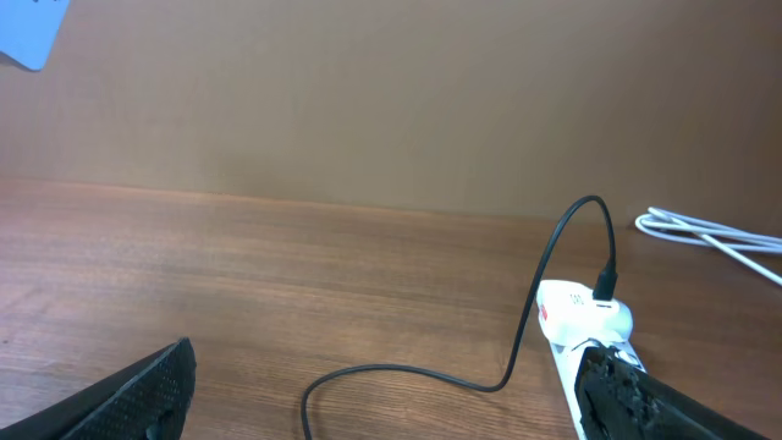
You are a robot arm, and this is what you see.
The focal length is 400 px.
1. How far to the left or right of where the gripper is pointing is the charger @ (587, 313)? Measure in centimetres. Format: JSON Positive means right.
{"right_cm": 16.6}
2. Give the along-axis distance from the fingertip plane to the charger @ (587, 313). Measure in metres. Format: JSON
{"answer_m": 0.197}
